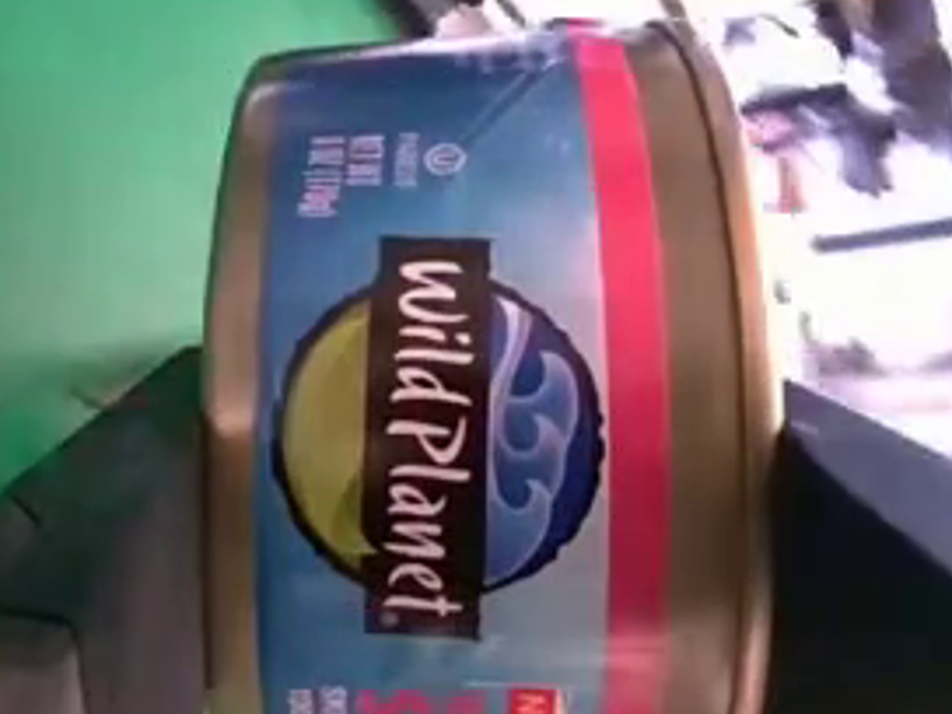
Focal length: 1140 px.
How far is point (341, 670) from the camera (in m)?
0.085
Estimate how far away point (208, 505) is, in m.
0.086
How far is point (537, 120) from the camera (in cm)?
9.1
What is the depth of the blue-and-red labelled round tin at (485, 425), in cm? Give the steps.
Real span ≈ 4.2 cm
Edge pixels: (211, 425), (775, 425)
Span in pixels = 775 - 211 = 564 px
Distance from the camera = focal length · real span / span in pixels = 1140 · 4.2 / 564 = 8.5 cm
